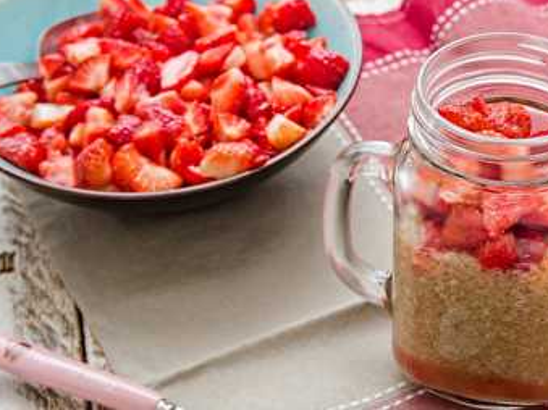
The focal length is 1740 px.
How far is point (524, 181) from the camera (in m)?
0.60
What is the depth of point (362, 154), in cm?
65.4
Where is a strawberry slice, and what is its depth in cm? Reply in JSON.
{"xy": [15, 146], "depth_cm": 72.2}
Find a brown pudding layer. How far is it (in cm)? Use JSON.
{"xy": [490, 325], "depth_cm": 63.9}
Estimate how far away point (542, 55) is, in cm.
65.0
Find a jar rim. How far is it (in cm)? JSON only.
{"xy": [543, 47], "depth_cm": 64.7}
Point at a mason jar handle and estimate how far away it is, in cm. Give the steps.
Location: (341, 217)
Endpoints: (354, 144), (354, 291)
Apparent size = 291 - 144 = 147 px
Real size ≈ 5.7 cm
Depth = focal length × real size / apparent size = 1740 × 5.7 / 147 = 67.5 cm
